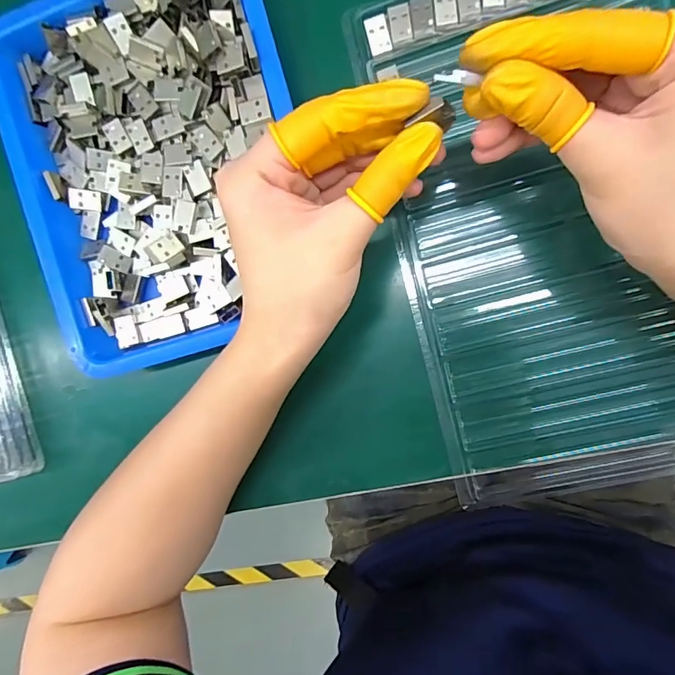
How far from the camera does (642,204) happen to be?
0.15 metres

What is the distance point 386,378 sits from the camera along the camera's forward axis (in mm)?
269

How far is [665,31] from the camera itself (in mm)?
129

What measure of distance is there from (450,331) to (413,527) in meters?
0.25

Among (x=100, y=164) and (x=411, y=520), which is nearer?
(x=100, y=164)

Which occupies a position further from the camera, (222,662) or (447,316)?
(222,662)

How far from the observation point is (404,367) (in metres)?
0.26

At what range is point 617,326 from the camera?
23.4 centimetres

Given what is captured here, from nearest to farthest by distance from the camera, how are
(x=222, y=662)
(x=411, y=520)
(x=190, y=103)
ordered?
(x=190, y=103) < (x=411, y=520) < (x=222, y=662)

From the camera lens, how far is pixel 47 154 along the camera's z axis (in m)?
0.28

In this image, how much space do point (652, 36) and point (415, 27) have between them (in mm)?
140

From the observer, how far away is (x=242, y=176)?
0.17m

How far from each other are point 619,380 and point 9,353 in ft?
1.29

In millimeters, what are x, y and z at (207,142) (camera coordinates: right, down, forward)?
(-73, -111, 257)

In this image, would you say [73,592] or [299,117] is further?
[73,592]

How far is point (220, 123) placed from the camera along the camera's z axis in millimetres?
254

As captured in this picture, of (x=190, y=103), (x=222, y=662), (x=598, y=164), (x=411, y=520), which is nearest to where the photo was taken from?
(x=598, y=164)

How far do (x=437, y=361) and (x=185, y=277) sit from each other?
0.16 metres

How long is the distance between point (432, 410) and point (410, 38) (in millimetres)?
209

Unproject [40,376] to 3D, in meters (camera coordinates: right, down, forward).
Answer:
(-0.209, 0.028, 0.328)

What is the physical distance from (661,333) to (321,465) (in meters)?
0.21

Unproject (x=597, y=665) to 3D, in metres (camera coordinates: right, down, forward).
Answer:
(0.137, 0.172, 0.212)

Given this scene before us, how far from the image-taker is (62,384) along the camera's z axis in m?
0.32
